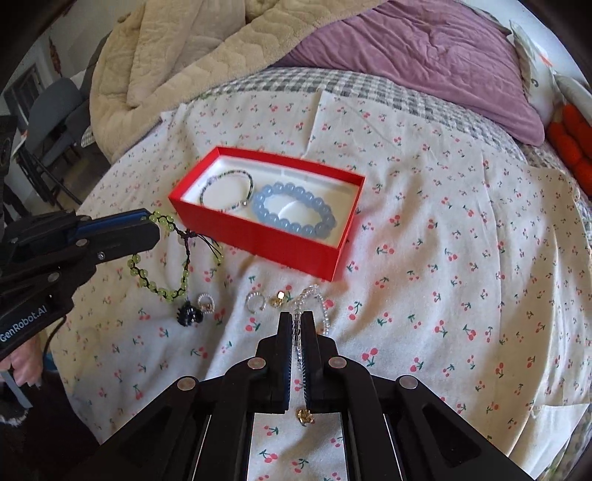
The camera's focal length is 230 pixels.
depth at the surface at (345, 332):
18cm
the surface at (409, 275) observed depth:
20cm
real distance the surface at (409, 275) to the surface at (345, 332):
8cm
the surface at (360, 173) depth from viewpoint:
26cm
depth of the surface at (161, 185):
29cm
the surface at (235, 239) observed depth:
21cm
